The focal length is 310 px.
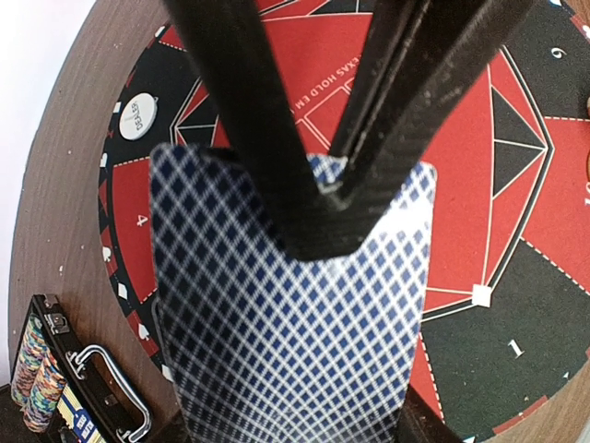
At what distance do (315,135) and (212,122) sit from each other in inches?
3.42

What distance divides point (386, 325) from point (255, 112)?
51 millimetres

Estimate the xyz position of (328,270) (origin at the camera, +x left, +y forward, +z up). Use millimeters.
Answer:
(-5, 61, -8)

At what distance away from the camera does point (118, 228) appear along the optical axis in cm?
25.1

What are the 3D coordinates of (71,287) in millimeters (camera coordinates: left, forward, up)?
(257, 273, -63)

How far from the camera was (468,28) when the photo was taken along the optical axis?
0.034 m

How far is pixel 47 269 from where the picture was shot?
0.954 ft

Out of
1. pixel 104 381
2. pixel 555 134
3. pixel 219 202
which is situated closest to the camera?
pixel 219 202

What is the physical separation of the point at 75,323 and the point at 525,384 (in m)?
0.418

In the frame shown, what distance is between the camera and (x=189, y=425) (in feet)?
0.197

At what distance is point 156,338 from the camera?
0.231 meters

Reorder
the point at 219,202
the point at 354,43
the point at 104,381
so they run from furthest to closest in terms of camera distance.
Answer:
the point at 104,381 > the point at 354,43 > the point at 219,202

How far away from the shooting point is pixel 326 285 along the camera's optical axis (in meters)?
0.061

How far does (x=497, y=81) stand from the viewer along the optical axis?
173mm

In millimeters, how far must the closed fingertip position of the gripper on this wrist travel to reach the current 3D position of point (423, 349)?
115

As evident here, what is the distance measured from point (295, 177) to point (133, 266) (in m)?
0.248

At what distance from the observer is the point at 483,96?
0.575 feet

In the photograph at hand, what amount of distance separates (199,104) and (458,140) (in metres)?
0.201

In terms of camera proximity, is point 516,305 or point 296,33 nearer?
point 516,305

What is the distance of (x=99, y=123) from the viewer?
0.277 m

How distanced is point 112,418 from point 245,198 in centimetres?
30.6

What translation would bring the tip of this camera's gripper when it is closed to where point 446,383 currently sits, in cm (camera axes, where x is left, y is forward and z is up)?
(-9.2, 7.7, -4.7)

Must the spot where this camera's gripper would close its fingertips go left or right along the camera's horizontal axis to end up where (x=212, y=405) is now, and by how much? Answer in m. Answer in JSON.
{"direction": "left", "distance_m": 0.021}

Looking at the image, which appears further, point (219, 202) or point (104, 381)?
point (104, 381)

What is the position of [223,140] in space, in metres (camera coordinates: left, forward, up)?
(0.061, 0.225, 0.068)

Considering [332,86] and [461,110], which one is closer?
[461,110]

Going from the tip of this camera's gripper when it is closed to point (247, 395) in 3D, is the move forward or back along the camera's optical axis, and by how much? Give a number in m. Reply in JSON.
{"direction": "back", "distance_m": 0.032}
